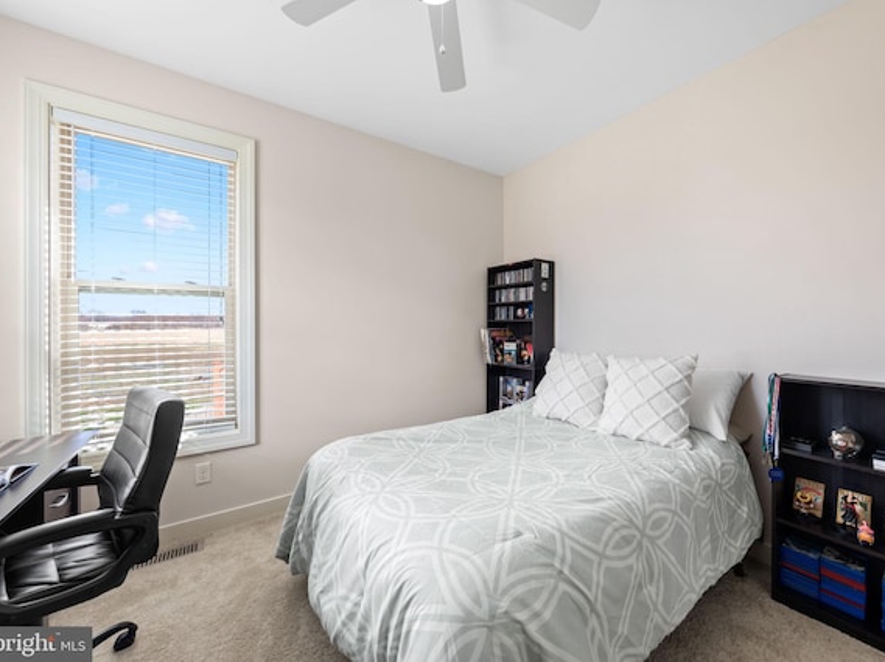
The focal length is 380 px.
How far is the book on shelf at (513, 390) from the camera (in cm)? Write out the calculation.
Edges: (498, 393), (533, 393)
Physical size ≈ 30.6 cm
Apparent size = 533 - 498 = 35 px
Distance from the camera = focal length × physical size / apparent size = 380 × 30.6 / 35 = 332.2 cm
